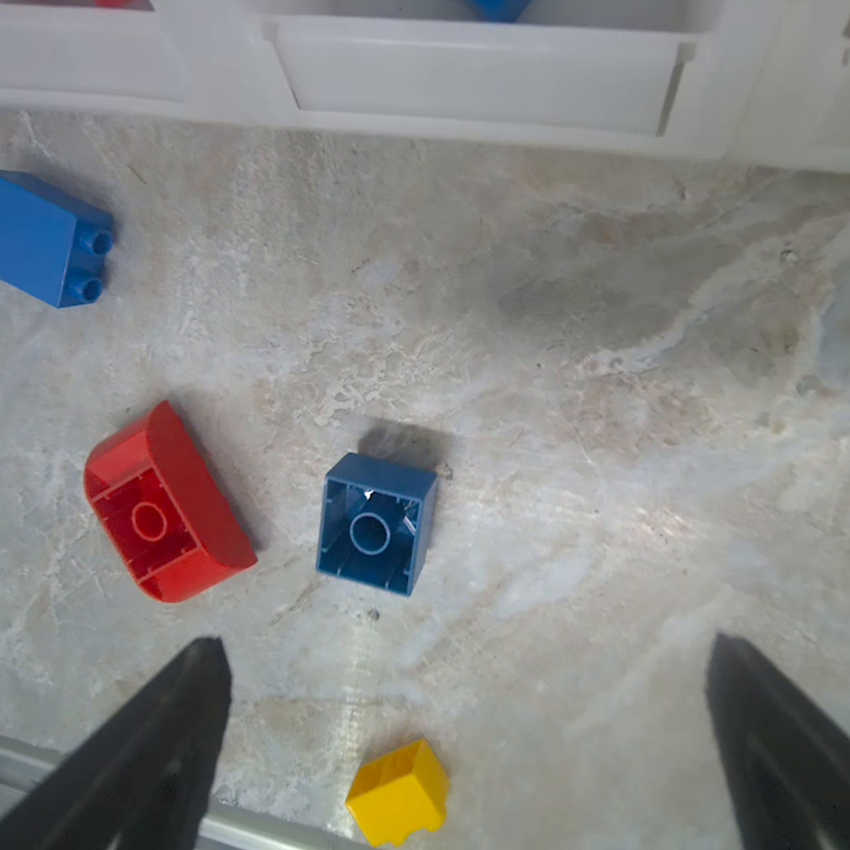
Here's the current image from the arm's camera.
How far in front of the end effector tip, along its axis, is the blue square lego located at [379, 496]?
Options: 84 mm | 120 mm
84 mm
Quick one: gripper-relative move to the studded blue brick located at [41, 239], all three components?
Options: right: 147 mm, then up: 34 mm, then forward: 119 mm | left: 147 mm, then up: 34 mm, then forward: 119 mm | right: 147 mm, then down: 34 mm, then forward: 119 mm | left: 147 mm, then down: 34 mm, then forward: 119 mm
left: 147 mm, then up: 34 mm, then forward: 119 mm
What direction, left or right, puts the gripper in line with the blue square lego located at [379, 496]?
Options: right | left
left
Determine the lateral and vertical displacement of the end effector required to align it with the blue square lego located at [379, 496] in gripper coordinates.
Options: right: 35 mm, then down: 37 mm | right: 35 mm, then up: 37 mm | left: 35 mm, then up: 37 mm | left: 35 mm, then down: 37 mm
left: 35 mm, then down: 37 mm
